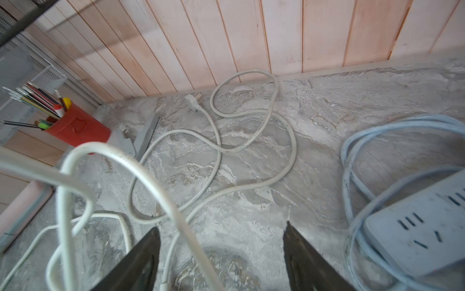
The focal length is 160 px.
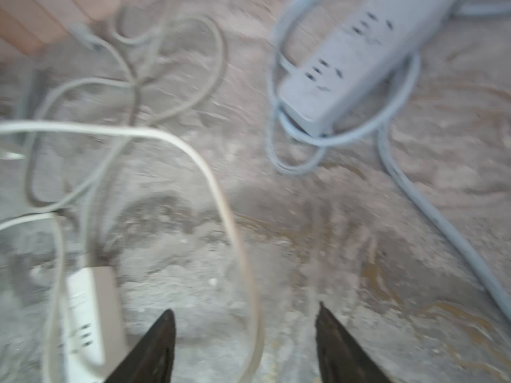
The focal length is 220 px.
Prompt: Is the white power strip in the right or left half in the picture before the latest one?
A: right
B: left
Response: A: right

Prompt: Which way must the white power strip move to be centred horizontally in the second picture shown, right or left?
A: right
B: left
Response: A: right

